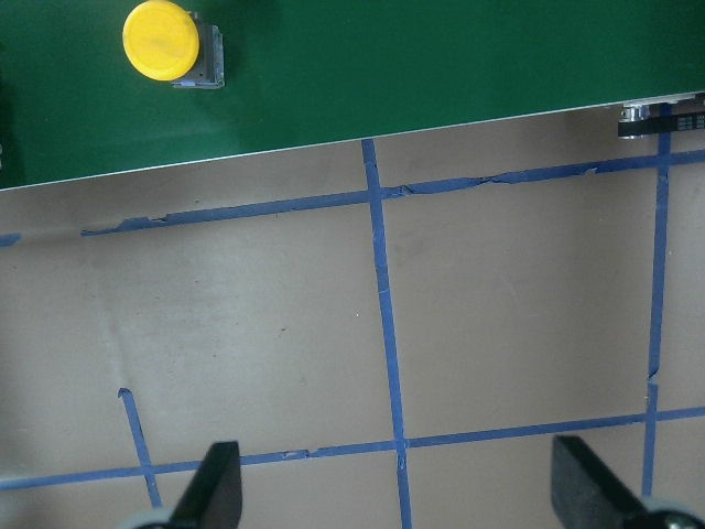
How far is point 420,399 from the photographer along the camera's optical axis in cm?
47.6

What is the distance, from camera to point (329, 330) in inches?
17.97

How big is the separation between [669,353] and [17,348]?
1.935 feet

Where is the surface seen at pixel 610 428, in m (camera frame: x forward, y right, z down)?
(0.485, 0.243, 0.155)

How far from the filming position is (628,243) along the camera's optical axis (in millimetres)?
436

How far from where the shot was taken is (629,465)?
0.497 meters

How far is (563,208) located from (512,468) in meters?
0.255

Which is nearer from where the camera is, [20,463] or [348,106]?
[348,106]

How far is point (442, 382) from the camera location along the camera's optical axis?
0.471 m

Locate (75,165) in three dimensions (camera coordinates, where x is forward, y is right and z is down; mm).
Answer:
(345, -188, -67)

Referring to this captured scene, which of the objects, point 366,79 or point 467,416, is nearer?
point 366,79

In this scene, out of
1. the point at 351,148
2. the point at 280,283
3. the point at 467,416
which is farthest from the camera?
the point at 467,416

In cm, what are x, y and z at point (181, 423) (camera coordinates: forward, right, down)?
(48.1, -16.3, 14.9)

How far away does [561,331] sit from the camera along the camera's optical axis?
45.8 centimetres

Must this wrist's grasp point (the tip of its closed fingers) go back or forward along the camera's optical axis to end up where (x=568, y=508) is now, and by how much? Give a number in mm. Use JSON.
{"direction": "back", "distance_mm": 27}

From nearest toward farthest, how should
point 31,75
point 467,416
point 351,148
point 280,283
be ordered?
point 31,75
point 351,148
point 280,283
point 467,416

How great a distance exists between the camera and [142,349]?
1.510ft

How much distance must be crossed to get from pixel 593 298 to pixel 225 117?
34.0cm

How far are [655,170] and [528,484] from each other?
0.314 meters

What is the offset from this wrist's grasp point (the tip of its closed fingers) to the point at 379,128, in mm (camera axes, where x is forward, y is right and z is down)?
(177, 4, -147)

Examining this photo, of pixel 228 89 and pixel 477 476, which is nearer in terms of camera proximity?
pixel 228 89

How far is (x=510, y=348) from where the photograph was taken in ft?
1.517

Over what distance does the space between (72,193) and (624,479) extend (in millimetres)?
572

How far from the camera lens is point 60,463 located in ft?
1.614

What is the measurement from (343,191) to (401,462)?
0.874 ft

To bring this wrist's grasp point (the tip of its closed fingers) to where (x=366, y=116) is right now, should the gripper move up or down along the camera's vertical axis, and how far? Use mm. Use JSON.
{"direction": "up", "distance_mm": 155}

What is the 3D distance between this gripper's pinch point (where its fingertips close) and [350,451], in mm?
352
